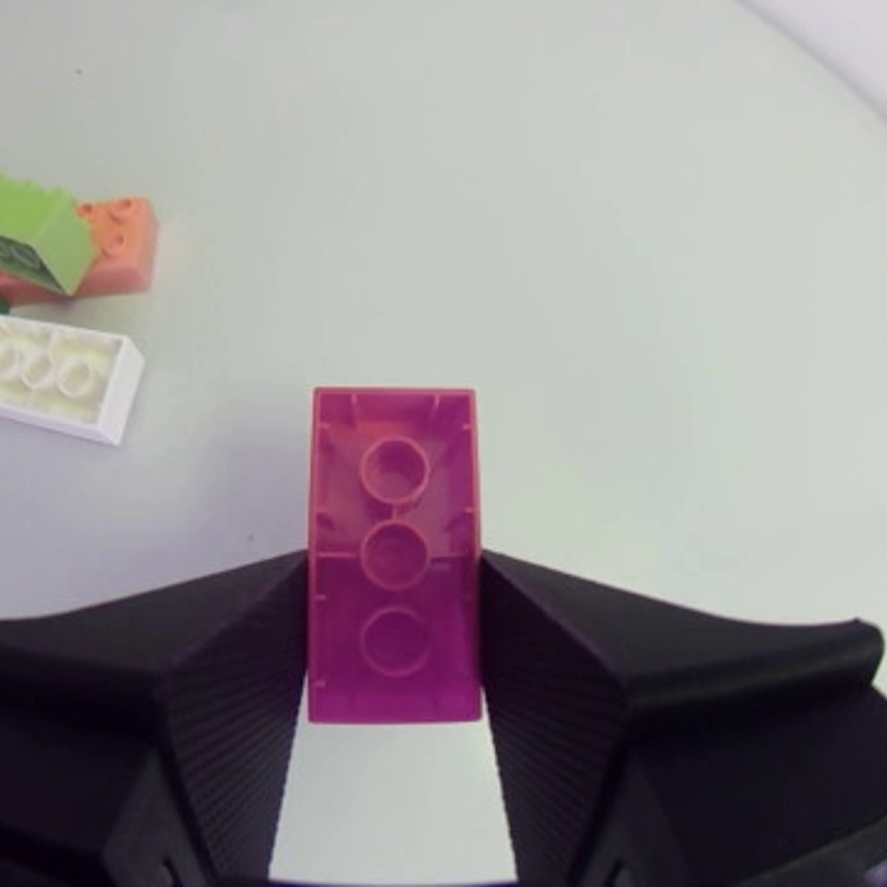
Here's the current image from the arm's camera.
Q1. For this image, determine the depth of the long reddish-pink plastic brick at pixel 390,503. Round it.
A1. Roughly 0.11 meters

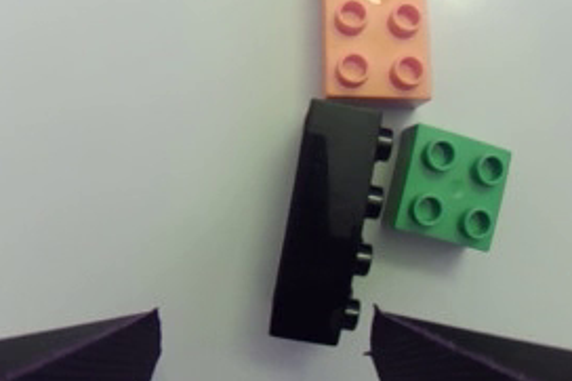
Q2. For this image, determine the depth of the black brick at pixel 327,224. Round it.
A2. Roughly 0.12 meters

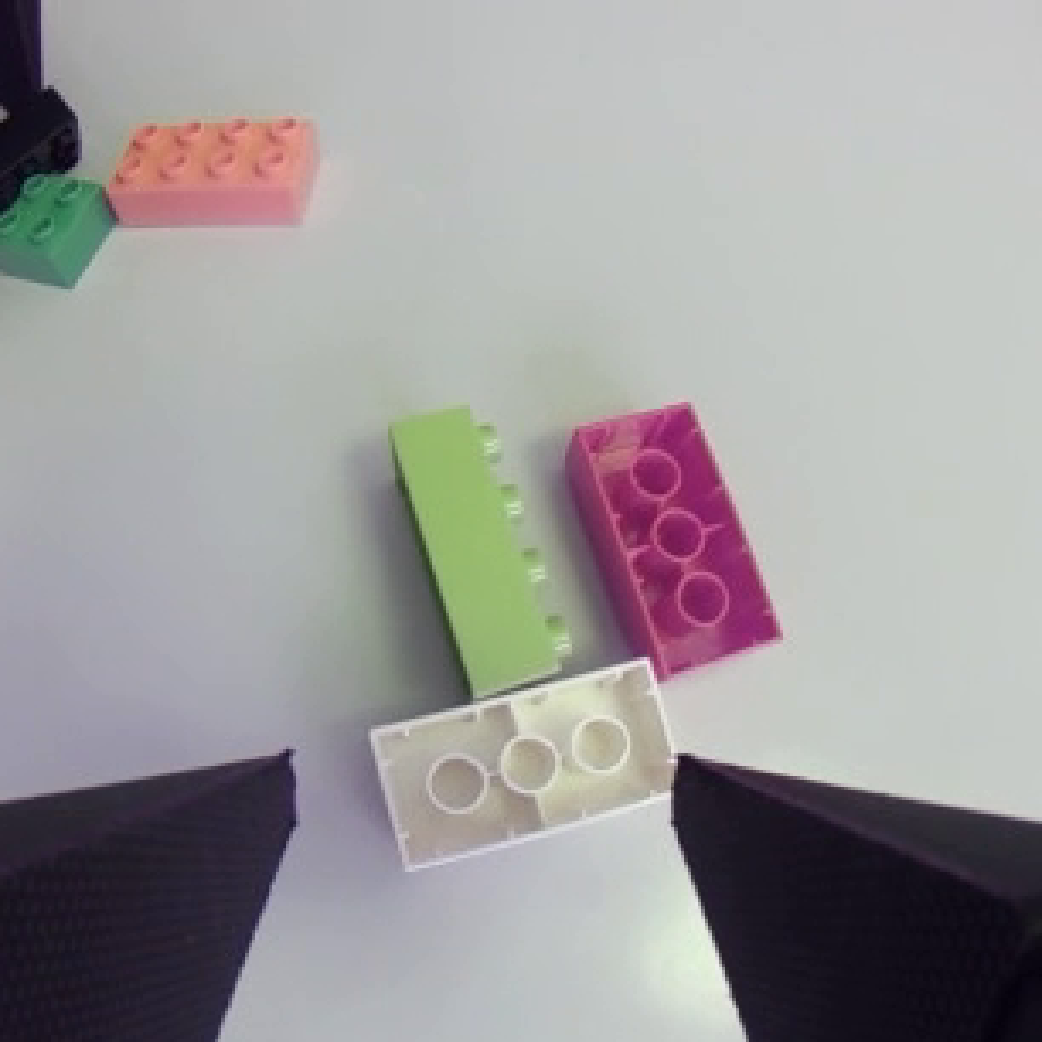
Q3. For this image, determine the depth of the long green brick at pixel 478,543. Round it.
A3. Roughly 0.16 meters

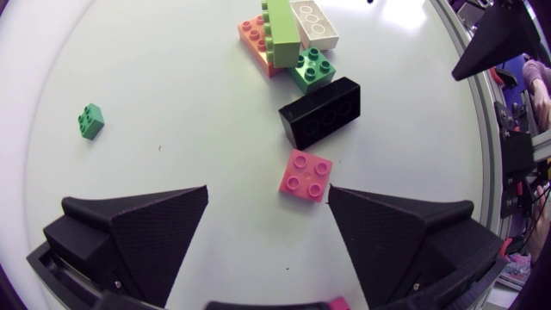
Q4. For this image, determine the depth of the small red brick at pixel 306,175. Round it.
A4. Roughly 0.13 meters

